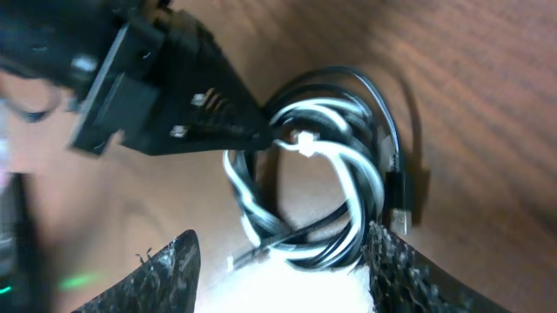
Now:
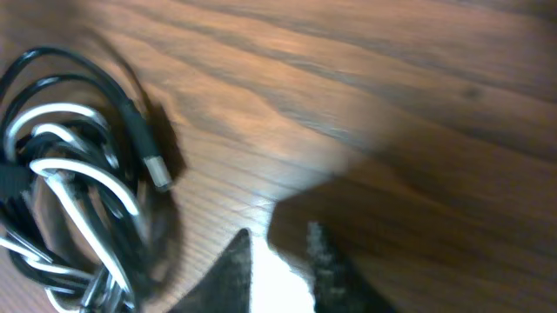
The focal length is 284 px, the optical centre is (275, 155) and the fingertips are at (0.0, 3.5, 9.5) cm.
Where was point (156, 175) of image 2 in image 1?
[401, 224]
